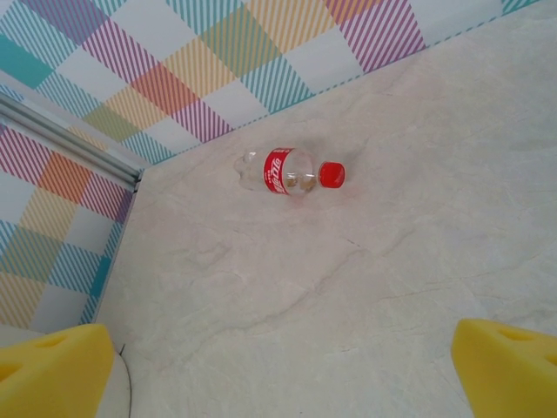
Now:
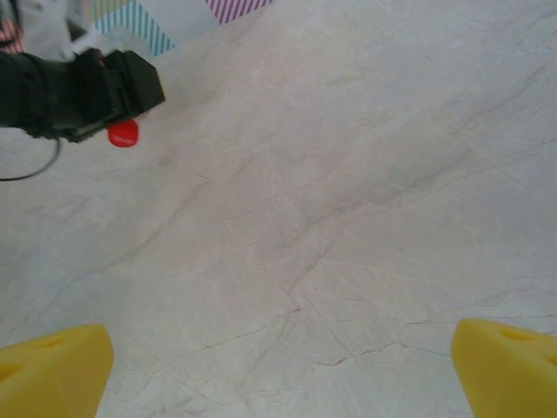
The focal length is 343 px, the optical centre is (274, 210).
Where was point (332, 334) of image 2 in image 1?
out of view
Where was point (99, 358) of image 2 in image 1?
on the gripper
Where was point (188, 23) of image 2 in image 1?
[330, 72]
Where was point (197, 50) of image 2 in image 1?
[340, 101]
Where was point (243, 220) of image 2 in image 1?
[406, 303]
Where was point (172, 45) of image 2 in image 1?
[311, 94]
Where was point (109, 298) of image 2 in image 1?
[252, 360]
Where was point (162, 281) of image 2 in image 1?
[310, 355]
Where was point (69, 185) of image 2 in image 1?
[210, 231]
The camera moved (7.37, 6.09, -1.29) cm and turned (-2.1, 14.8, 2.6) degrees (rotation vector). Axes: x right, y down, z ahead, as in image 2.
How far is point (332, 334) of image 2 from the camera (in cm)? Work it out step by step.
In image 1: out of view, so can't triangulate
Depth ≈ 28.0 cm
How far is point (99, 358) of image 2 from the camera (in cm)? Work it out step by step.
In image 1: it moves with the camera, so can't triangulate
Depth ≈ 8.8 cm
